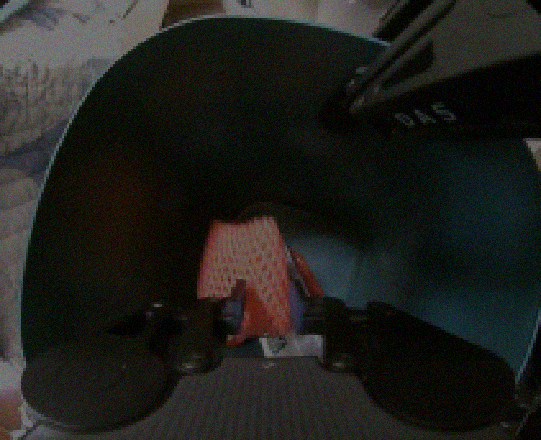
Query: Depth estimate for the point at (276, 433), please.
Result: 3.7cm
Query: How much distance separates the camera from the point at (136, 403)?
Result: 4.0cm
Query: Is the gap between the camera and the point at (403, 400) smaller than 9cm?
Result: Yes
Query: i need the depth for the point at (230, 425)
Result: 3.8cm
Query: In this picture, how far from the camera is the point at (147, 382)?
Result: 4.6cm
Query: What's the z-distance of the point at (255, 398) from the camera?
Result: 4.6cm
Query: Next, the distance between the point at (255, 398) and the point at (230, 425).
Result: 0.9cm
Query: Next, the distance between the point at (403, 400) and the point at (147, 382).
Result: 5.8cm
